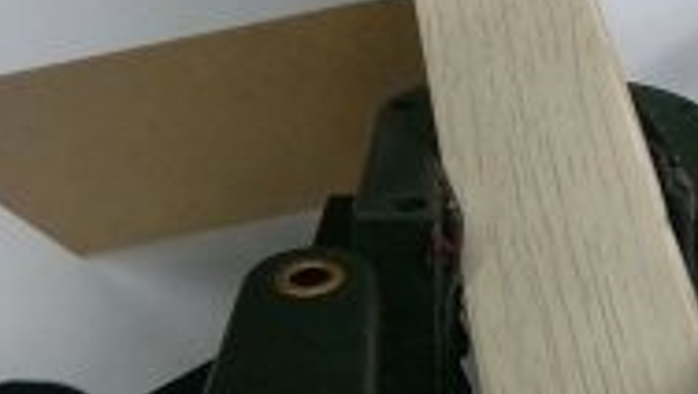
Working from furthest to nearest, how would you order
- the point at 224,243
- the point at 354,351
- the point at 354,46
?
the point at 224,243 > the point at 354,46 > the point at 354,351

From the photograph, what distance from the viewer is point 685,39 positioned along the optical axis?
13.02 inches

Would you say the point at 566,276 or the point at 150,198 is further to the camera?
the point at 150,198

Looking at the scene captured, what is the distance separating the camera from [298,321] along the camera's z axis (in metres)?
0.07

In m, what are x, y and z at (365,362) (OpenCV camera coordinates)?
(0.002, 0.013, 0.064)

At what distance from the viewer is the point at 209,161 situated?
0.852 feet

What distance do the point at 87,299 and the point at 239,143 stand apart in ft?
0.22

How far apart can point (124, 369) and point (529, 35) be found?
196 mm

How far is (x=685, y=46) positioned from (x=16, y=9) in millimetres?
270

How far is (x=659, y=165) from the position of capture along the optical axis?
0.288 ft

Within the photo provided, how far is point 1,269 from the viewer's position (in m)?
0.27

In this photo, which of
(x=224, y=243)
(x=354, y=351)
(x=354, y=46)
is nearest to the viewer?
(x=354, y=351)

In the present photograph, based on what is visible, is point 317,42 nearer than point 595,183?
No

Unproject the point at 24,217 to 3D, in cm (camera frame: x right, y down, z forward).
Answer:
(-10.2, 0.6, 27.4)

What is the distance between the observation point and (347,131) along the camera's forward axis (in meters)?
0.25

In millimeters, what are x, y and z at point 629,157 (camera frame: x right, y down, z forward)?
(29, -4, 81)

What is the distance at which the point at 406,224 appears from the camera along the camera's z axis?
79mm

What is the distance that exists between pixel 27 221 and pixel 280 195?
81mm

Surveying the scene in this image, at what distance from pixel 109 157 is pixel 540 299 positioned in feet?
0.68

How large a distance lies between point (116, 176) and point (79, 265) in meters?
0.03

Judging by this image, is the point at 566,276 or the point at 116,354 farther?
the point at 116,354

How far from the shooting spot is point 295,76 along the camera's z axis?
0.24m

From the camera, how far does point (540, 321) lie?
0.248 ft
